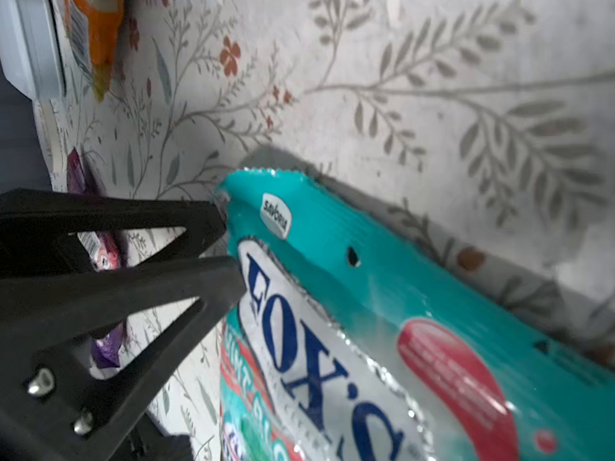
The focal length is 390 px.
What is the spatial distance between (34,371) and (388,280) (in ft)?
0.344

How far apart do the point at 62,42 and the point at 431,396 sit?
0.401 metres

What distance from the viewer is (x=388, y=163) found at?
103 mm

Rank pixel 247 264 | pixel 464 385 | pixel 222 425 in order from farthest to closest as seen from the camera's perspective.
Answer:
pixel 222 425 → pixel 247 264 → pixel 464 385

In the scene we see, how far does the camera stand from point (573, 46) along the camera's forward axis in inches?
2.63

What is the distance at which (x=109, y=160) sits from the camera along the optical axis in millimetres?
303

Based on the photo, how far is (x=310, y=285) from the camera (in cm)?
10.9

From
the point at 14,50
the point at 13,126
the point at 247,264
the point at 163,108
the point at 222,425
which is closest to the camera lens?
the point at 247,264

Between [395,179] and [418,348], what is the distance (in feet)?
0.137

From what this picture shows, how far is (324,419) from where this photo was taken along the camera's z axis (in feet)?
0.339

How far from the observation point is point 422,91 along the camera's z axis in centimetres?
9.2

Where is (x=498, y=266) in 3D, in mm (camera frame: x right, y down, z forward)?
(43, 8, 85)

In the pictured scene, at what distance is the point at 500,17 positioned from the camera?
0.246 ft

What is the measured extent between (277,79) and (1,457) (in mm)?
138

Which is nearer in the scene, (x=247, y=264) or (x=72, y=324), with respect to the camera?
(x=72, y=324)

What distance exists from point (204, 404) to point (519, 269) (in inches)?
8.60

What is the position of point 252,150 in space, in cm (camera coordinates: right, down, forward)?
(-2.1, -2.9, 15.2)

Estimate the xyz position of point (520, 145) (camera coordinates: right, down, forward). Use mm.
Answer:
(44, -16, 77)

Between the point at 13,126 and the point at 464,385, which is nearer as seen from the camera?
the point at 464,385

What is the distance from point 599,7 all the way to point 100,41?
22.5 cm

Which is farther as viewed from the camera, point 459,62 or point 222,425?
point 222,425

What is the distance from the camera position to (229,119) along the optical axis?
161 mm

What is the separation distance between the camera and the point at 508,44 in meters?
0.075
